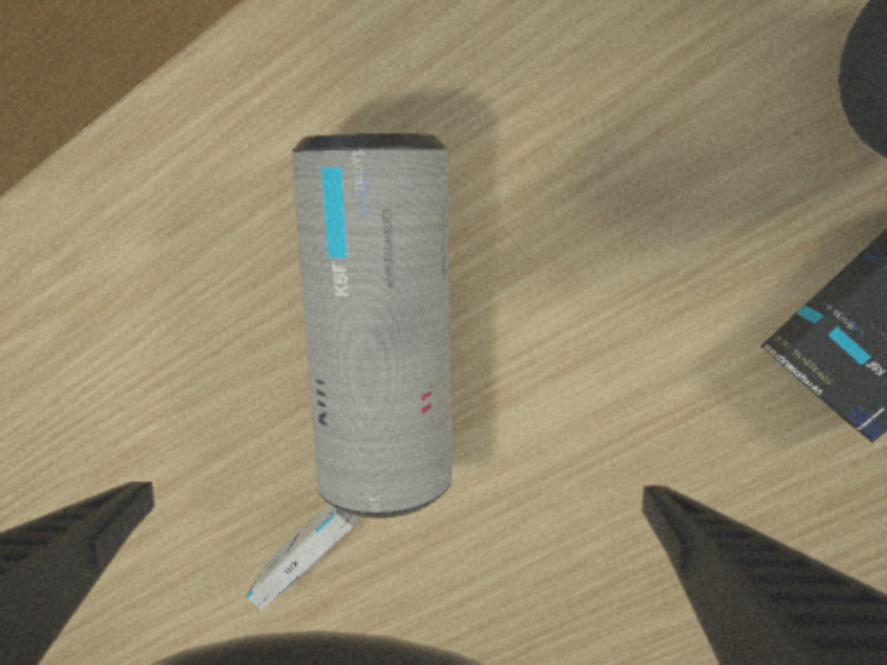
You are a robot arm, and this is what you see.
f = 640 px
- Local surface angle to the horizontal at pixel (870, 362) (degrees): 0
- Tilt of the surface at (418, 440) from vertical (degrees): 49
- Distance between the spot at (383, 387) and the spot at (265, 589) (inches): 4.8
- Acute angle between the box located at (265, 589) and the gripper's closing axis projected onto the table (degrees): 47
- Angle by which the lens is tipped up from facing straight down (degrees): 16
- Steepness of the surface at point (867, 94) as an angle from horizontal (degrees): 78
